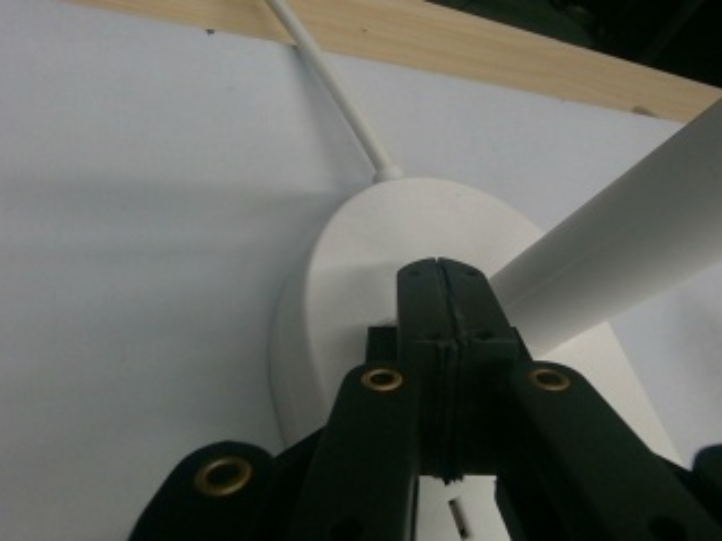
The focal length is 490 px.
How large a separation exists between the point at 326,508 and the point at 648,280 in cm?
6.8

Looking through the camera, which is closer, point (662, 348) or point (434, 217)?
point (434, 217)

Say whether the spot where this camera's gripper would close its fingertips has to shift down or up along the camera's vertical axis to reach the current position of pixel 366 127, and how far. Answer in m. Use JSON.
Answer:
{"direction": "up", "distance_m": 0.056}

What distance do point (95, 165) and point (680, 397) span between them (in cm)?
22.7

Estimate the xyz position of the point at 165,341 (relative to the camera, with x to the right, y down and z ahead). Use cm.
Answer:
(-4.7, 1.7, 12.2)

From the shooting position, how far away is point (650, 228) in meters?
0.08

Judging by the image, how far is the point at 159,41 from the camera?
0.548 ft

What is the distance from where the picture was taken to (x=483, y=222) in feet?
0.47

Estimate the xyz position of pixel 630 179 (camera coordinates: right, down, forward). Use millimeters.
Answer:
(46, -16, 81)

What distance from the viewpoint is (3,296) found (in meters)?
0.11

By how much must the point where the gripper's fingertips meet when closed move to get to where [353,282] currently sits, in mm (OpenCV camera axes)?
(-18, -5, 3)

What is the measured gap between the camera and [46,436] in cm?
10.4

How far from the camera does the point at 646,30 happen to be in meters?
1.22

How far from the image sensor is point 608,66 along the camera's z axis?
38.7 cm

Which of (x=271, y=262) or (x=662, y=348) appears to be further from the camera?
(x=662, y=348)

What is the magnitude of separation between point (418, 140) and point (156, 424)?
0.469 feet

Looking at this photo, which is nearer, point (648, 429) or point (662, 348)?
point (648, 429)

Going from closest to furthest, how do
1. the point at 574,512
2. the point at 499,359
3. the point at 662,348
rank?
the point at 574,512 < the point at 499,359 < the point at 662,348

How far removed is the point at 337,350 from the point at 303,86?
0.391 ft

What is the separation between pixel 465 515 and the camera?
0.312ft

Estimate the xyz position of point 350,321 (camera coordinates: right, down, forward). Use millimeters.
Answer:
(-2, 11, 110)

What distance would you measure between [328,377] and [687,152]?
0.07 meters

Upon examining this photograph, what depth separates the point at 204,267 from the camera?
0.445 ft

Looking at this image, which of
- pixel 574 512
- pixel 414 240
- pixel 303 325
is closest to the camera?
pixel 574 512

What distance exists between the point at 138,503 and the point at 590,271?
0.337 ft

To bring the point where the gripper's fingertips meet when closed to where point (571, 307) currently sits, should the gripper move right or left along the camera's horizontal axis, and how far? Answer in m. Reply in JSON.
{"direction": "right", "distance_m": 0.026}

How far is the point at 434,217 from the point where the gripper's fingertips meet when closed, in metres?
0.03
